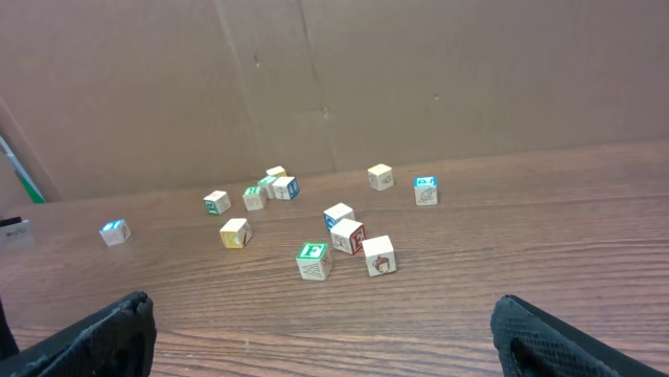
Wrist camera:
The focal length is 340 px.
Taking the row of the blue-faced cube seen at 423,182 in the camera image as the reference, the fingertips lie below it.
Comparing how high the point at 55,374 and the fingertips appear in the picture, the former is lower.
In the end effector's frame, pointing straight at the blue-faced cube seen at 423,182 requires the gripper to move down.
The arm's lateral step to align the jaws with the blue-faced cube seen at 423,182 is 12.8 centimeters to the right.
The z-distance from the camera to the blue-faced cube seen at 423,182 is 47.9 centimeters.
